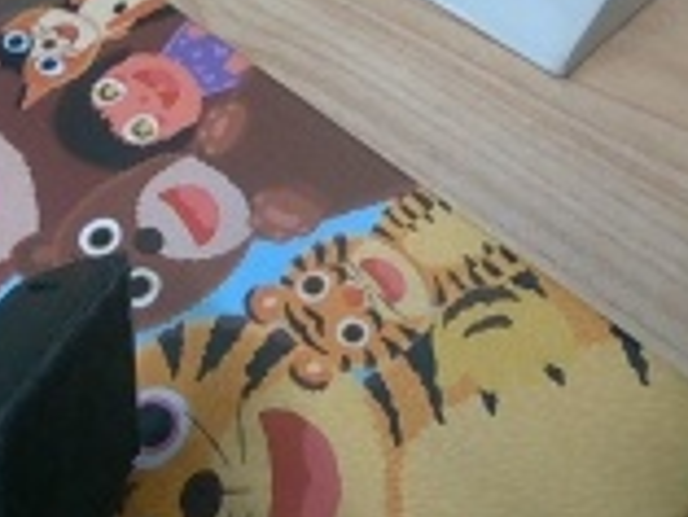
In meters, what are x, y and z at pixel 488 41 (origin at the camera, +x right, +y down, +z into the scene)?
(0.022, -0.033, 0.145)

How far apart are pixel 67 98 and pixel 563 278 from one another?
0.074 meters

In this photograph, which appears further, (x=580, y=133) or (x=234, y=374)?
(x=580, y=133)

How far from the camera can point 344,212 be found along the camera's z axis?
12.0 centimetres

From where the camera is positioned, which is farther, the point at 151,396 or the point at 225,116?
the point at 225,116

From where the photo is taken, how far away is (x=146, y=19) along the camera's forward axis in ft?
0.469

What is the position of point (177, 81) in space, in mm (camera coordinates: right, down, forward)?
(-24, -25, 136)

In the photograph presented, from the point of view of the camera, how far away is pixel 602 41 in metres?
0.141

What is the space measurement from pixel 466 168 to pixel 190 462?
56 mm

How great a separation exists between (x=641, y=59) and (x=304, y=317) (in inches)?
2.59

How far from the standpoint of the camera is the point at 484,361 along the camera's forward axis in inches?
4.20

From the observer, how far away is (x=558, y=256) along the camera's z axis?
124 mm

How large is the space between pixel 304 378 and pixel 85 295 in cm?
3.2

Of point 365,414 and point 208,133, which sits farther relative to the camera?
point 208,133

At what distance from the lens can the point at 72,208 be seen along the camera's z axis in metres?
0.126

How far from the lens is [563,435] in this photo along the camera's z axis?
3.97 inches

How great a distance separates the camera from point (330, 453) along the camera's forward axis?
103mm

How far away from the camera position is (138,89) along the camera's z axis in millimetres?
136

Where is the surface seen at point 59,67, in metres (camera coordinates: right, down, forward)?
(-0.042, -0.028, 0.140)

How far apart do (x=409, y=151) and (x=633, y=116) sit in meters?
0.032
